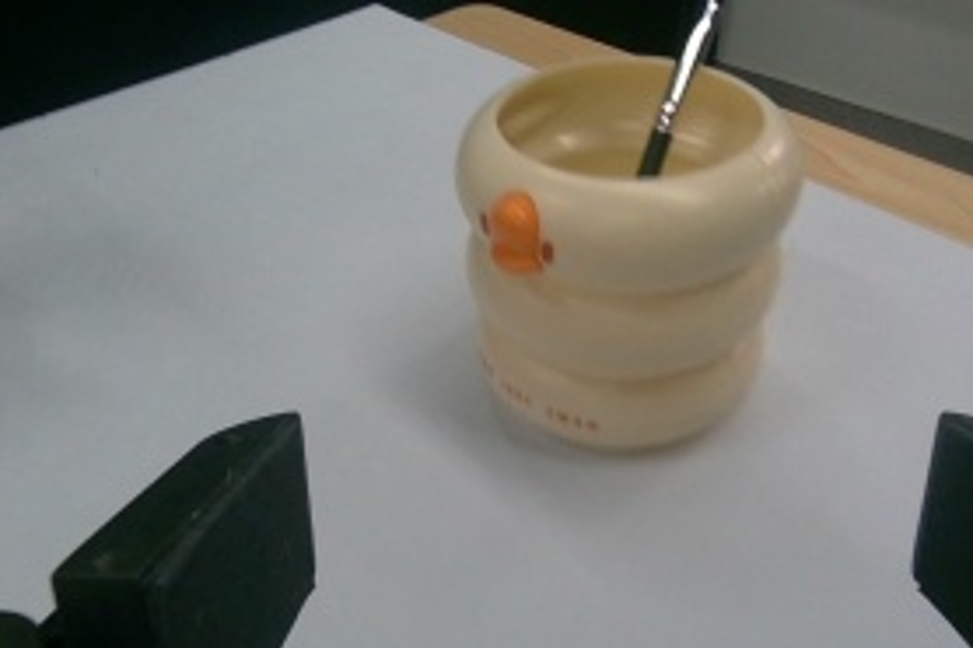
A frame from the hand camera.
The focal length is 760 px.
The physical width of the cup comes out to 9.5 cm.
